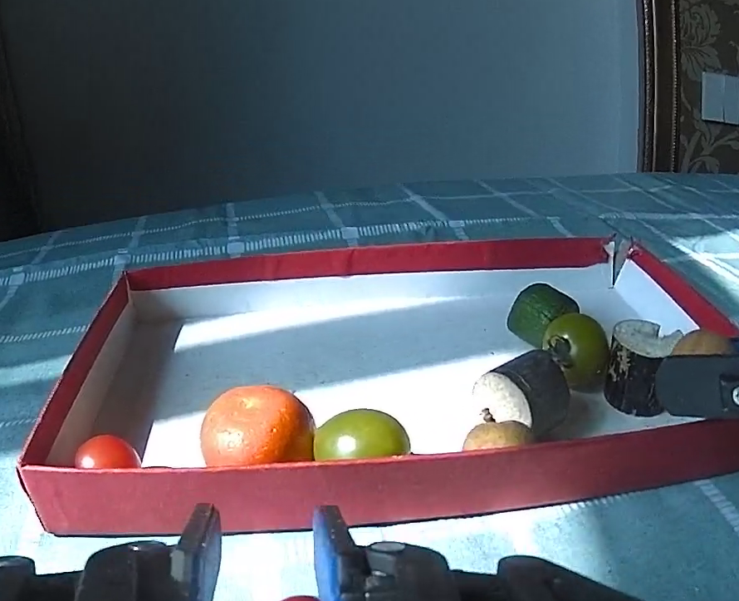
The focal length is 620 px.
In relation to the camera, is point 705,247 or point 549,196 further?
point 549,196

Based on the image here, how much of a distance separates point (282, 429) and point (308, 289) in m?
0.160

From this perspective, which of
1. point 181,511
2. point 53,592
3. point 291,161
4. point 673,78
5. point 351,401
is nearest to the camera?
point 53,592

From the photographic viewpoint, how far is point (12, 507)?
0.210 metres

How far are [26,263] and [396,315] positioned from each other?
35.1 cm

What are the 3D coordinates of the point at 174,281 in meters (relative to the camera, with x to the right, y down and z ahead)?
(-0.115, -0.013, 0.356)

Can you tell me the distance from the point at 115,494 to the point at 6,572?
0.118 meters

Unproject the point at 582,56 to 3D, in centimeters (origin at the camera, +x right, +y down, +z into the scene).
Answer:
(40.8, -45.6, 105.1)

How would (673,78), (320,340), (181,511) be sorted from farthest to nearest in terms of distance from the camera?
(673,78) > (320,340) > (181,511)

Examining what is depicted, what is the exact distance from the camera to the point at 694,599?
0.565ft

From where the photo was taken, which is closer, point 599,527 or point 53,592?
point 53,592

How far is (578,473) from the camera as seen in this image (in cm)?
20.5

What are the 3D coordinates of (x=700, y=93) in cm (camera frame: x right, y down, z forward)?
(61.7, -38.7, 97.9)

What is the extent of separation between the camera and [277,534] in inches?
8.11

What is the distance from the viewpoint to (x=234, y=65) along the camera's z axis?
108.7cm

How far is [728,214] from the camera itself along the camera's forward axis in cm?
58.4

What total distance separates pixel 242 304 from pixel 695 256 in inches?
14.17

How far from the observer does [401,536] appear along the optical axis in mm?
204

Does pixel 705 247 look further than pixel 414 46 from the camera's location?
No

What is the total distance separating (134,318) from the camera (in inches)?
13.72

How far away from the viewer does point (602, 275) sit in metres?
0.388

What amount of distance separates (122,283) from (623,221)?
1.419 ft

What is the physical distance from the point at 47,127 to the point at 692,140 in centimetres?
125.6
